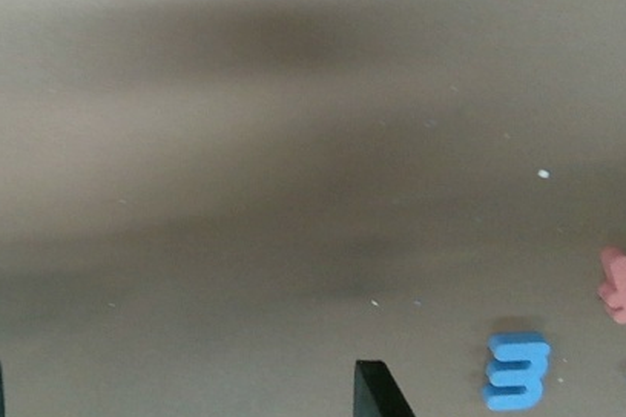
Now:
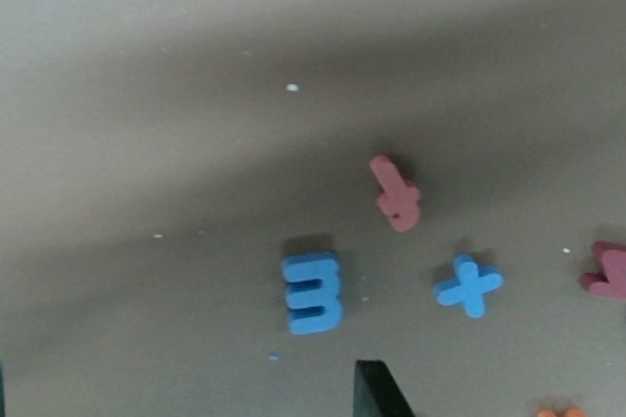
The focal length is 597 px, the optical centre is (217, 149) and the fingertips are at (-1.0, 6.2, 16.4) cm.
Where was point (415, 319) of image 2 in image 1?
[611, 407]
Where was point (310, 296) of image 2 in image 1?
[515, 376]
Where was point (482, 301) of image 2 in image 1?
out of view
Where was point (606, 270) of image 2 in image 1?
out of view
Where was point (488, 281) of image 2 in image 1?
out of view
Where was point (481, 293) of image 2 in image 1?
out of view
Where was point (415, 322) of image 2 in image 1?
[610, 409]
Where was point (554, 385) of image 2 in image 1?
out of view
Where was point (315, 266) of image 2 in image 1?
[528, 348]
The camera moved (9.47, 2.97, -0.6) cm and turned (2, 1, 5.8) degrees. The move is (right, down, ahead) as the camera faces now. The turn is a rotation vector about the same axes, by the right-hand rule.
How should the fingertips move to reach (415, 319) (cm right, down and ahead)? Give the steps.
Same point in image 1: (611, 407)
Lens distortion: small
Without the rotation = (611, 407) rotated by (-2, -1, -5.8) degrees = (627, 388)
Shift in x = 627 - 415 = 212 px
Pixels from centre = 627 - 217 = 410 px
Depth = (focal length * move right - pixels from centre * move ahead) / shift = (597 * 9.47 - 410 * (-0.6)) / 212 = (5653.59 - (-246)) / 212 = 5899.59 / 212 = 27.8 cm
Right of the camera = (x - centre x) * depth / focal length = (415 - 217) * 27.8 / 597 = 9.2 cm
Down from the camera = (y - centre y) * depth / focal length = (319 - 149) * 27.8 / 597 = 7.9 cm
Offset = (right, down, depth) - fingertips = (9.2, 7.9, 27.8) - (-1.0, 6.2, 16.4) = (10.2, 1.7, 11.4) cm
Between the fingers? no
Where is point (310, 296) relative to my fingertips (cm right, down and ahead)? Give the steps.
Same point in image 1: (515, 376)
Lens distortion: small
Without the rotation = (515, 376) rotated by (-2, -1, -5.8) degrees = (528, 367)
Shift in x = 528 - 310 = 218 px
Pixels from centre = 528 - 217 = 311 px
Depth = (focal length * move right - pixels from centre * move ahead) / shift = (597 * 9.47 - 311 * (-0.6)) / 218 = (5653.59 - (-186.6)) / 218 = 5840.19 / 218 = 26.8 cm
Right of the camera = (x - centre x) * depth / focal length = (310 - 217) * 26.8 / 597 = 4.2 cm
Down from the camera = (y - centre y) * depth / focal length = (296 - 149) * 26.8 / 597 = 6.6 cm
Offset = (right, down, depth) - fingertips = (4.2, 6.6, 26.8) - (-1.0, 6.2, 16.4) = (5.2, 0.4, 10.4) cm
Between the fingers? no
